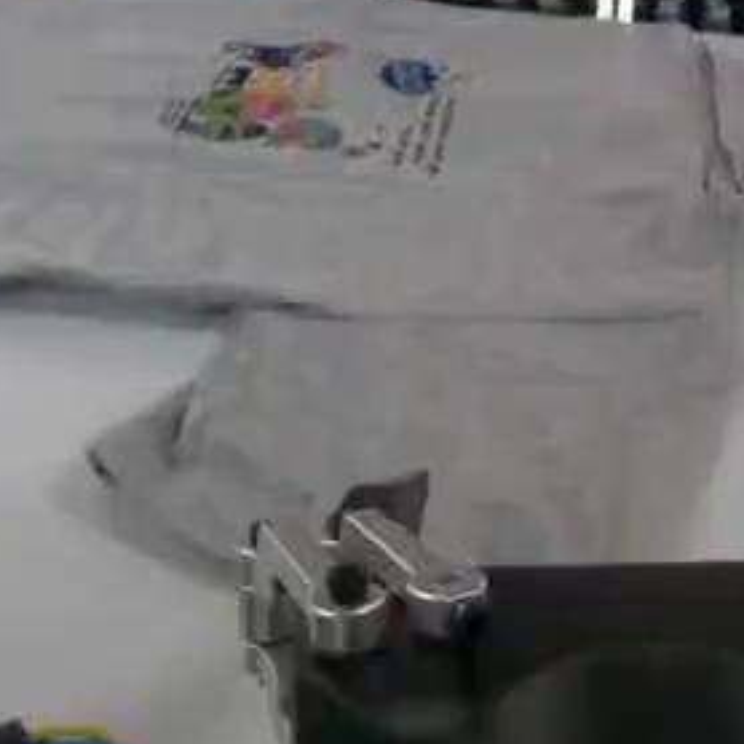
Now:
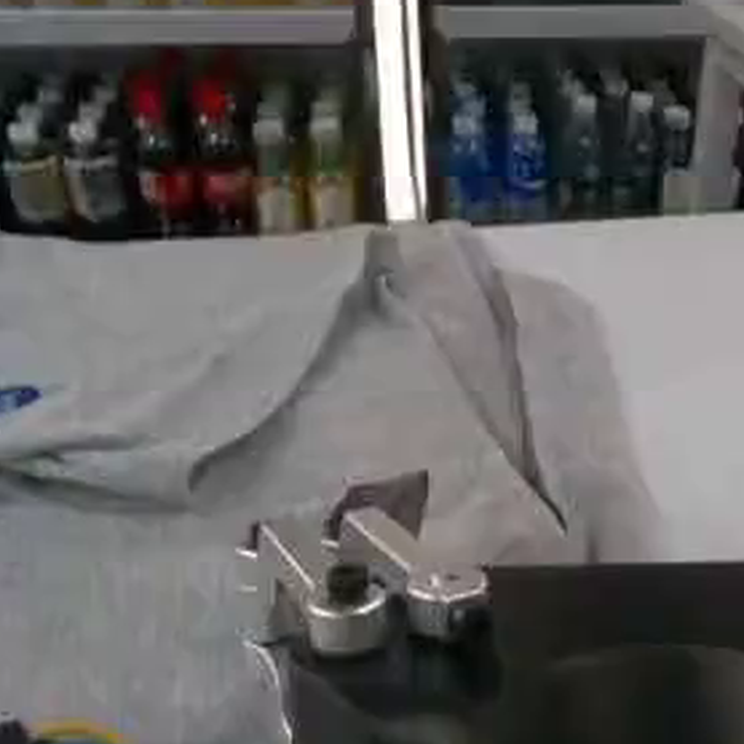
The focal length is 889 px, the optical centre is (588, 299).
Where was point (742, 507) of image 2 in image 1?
out of view
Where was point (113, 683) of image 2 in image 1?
[499, 178]
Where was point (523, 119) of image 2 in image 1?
[718, 9]
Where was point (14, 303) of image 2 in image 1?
[406, 27]
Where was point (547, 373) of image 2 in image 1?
[733, 106]
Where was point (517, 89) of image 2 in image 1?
out of view
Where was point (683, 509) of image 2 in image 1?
out of view
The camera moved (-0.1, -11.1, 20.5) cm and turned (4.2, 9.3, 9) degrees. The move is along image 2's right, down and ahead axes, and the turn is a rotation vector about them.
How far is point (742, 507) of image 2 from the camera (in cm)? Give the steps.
Same point in image 1: out of view, so can't triangulate
Estimated depth ≈ 28.9 cm
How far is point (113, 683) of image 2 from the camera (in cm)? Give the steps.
Same point in image 1: (499, 178)
Lens distortion: small
With the camera's turn undone = (499, 178) rotated by (-4.2, -9.3, -9) degrees = (338, 268)
Parallax in y = 268 - 683 = -415 px
Pixels from centre = 268 - 299 = -31 px
Depth = (focal length * move down - pixels from centre * move ahead) / parallax = (889 * (-11.1) - (-31) * 20.5) / (-415) = (-9867.9 - (-635.5)) / (-415) = -9232.4 / (-415) = 22.2 cm
